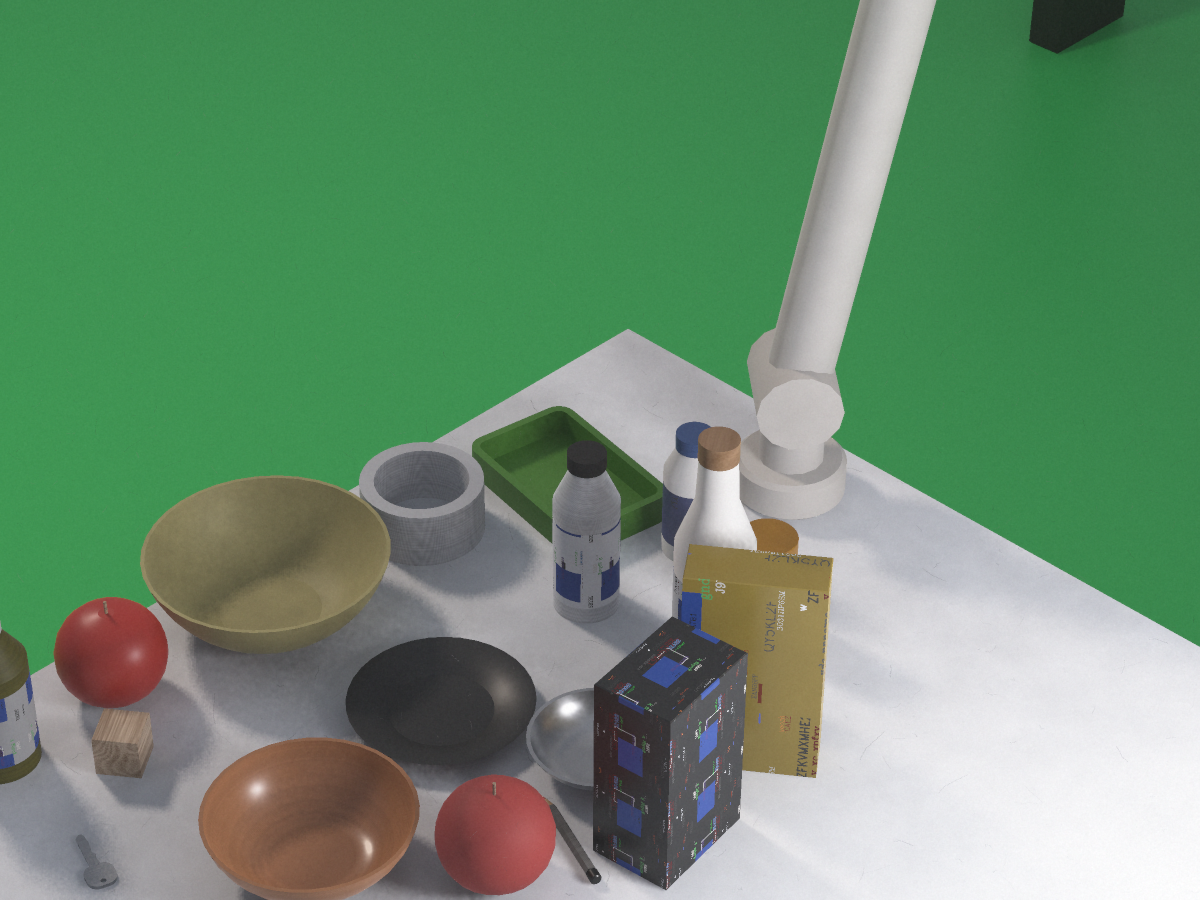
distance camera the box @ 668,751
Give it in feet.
6.2 ft
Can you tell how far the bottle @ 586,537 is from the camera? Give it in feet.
7.0 ft
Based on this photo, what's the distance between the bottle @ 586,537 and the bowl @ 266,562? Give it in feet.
0.9 ft
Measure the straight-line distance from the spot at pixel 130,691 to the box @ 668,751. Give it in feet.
1.4 ft
